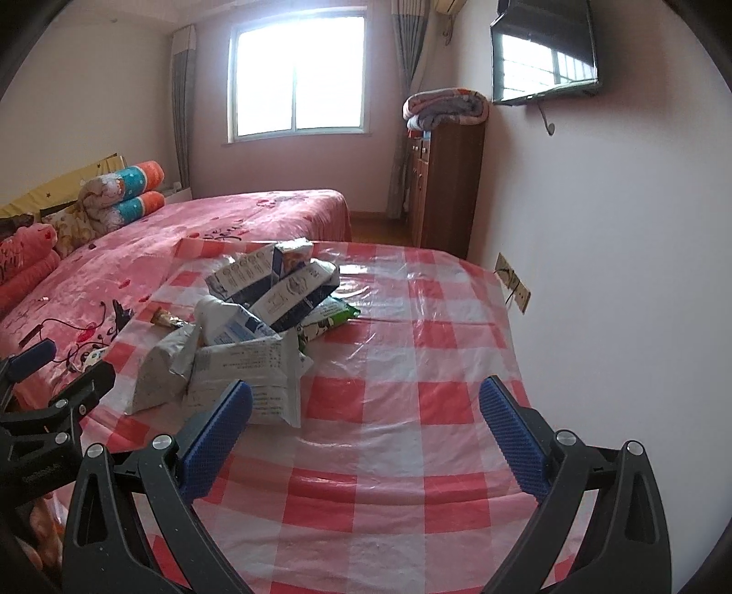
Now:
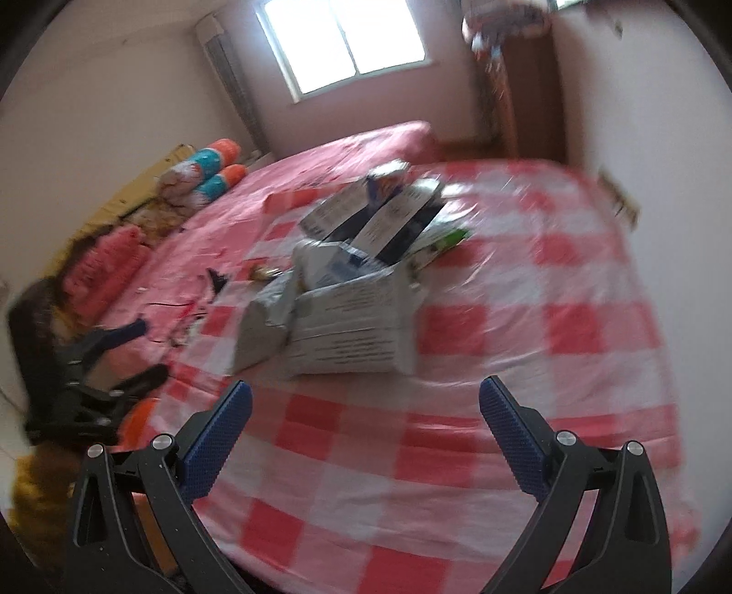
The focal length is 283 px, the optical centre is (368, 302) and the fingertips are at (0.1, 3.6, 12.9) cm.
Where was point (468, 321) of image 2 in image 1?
[347, 392]
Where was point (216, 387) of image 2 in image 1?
[114, 423]
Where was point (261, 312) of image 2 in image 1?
[164, 359]
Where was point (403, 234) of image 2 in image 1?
[298, 308]
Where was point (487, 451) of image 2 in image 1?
[365, 502]
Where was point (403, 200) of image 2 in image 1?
[303, 276]
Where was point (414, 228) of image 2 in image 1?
[309, 304]
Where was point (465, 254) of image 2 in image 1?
[352, 331]
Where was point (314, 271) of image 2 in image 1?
[213, 328]
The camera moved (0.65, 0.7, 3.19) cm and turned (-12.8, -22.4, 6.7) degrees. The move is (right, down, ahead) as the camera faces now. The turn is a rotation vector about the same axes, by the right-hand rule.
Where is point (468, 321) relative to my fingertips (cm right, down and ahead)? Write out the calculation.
Match in image 1: (347, 392)
Lens distortion: small
Corrected for the turn = (347, 392) rotated by (12.8, 22.4, -6.7) degrees = (467, 324)
Disparity in y = 324 − 321 = 3 px, too small to triangulate
Depth by eye ≈ 23.6 cm
Right of the camera ≈ 8.7 cm
Down from the camera ≈ 1.6 cm
Offset = (right, down, depth) − fingertips = (8.7, 1.6, 23.6) − (0.1, 3.6, 12.9) = (8.6, -2.0, 10.7) cm
Between the fingers? no
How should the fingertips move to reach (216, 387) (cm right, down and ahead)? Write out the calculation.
Match in image 1: (114, 423)
Lens distortion: too large to triangulate
Depth by eye ≈ 27.7 cm
Right of the camera ≈ -17.3 cm
Down from the camera ≈ 9.6 cm
Offset = (right, down, depth) − fingertips = (-17.3, 9.6, 27.7) − (0.1, 3.6, 12.9) = (-17.4, 6.0, 14.8) cm
Between the fingers? no
